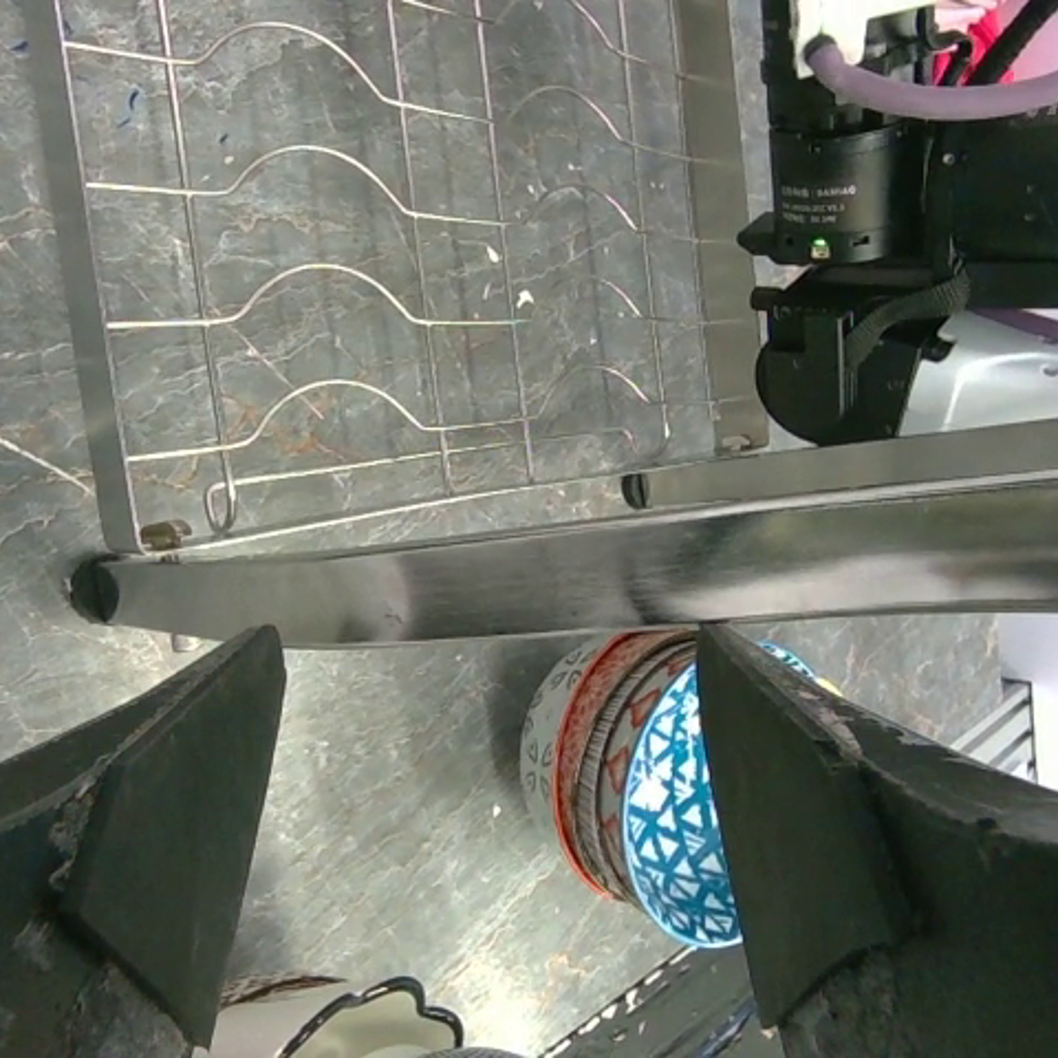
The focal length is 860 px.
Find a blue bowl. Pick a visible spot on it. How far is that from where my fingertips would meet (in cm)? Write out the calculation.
Where the fingertips would meet: pixel (484, 639), depth ≈ 14.9 cm
Blue bowl: pixel (677, 871), depth ≈ 30.6 cm
Ahead = object depth - fingertip depth = 30.6 - 14.9 = 15.7 cm
Right of the fingertips ≈ 6.7 cm
Down from the fingertips ≈ 10.4 cm
Total distance = √(ahead² + right² + down²) = √(15.7² + 6.7² + 10.4²) = 20.0 cm
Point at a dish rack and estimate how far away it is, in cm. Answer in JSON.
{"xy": [400, 254], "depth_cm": 35.4}
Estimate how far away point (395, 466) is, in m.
0.351
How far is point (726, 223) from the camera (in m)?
0.495
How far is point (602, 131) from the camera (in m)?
0.430
